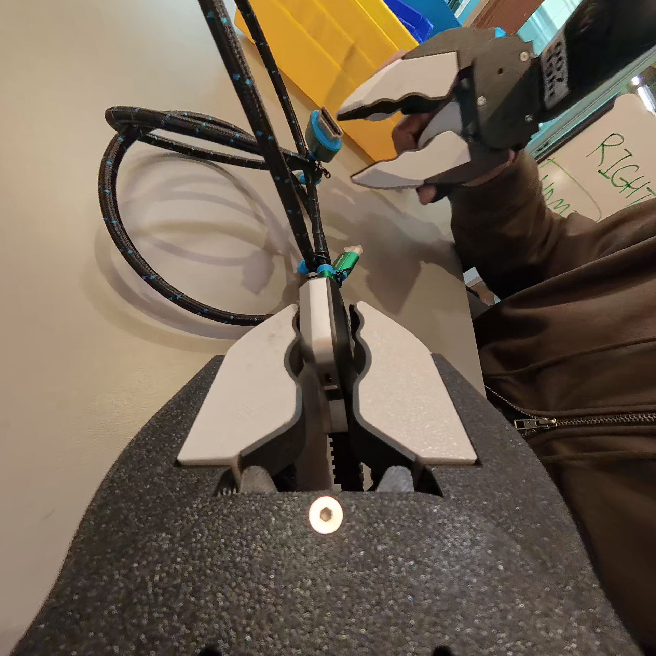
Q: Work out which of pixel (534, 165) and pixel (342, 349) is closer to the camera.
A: Pixel (342, 349).
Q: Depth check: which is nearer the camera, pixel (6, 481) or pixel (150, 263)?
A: Pixel (6, 481).
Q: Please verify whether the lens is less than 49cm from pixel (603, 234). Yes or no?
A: Yes.
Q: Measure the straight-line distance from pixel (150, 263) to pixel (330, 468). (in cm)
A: About 15.9cm.
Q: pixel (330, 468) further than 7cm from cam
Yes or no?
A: Yes.
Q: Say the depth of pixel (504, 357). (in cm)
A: About 31.1cm.
